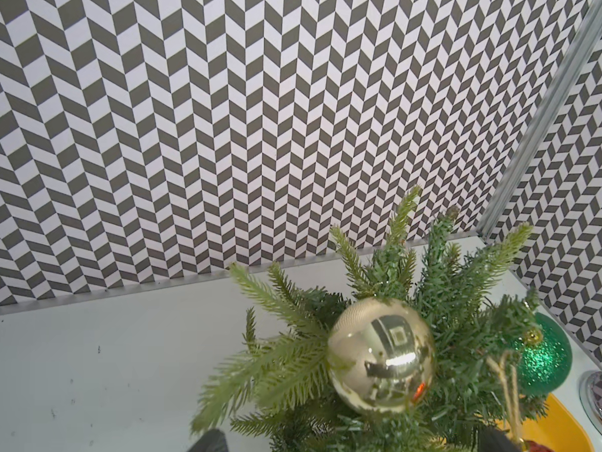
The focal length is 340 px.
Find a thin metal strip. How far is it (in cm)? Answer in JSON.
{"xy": [572, 64], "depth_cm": 67.4}
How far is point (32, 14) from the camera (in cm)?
37.1
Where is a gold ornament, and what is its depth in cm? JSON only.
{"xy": [381, 339], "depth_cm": 16.2}
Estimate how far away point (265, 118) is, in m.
0.526
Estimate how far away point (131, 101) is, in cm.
45.6
